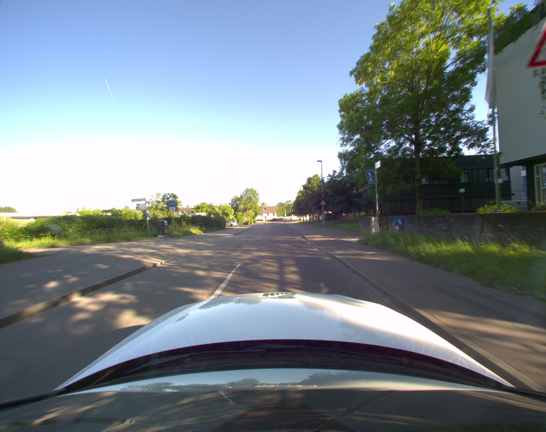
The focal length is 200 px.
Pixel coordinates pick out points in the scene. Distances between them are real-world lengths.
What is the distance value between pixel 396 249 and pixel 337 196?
61.5 ft

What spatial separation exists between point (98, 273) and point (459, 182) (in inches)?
1351

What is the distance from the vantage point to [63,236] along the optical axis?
16.9 metres

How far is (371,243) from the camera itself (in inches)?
361

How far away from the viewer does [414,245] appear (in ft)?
22.4

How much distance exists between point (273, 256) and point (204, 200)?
184 ft

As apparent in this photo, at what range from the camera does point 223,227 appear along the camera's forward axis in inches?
1266

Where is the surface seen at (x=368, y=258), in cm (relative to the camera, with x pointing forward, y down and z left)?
(639, 136, -287)

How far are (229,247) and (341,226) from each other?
43.4 feet

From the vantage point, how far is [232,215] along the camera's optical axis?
53881 millimetres

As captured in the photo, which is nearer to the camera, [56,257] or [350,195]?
[56,257]

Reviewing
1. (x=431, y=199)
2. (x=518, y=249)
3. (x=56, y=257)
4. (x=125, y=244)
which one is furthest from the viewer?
(x=431, y=199)

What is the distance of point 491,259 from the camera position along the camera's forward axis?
15.4 feet

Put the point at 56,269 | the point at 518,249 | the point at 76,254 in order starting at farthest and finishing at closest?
the point at 76,254 > the point at 56,269 > the point at 518,249

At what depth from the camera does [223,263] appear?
262 inches

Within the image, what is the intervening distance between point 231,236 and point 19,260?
36.7 feet

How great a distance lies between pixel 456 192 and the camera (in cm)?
2546

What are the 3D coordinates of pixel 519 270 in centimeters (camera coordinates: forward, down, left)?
(386, 103, -458)

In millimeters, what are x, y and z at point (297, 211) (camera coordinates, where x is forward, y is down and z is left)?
(48004, -735, -4762)

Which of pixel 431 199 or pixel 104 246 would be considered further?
pixel 431 199

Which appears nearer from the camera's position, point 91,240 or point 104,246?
point 104,246

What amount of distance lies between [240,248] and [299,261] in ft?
13.9

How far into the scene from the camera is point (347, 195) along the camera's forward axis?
25799 millimetres
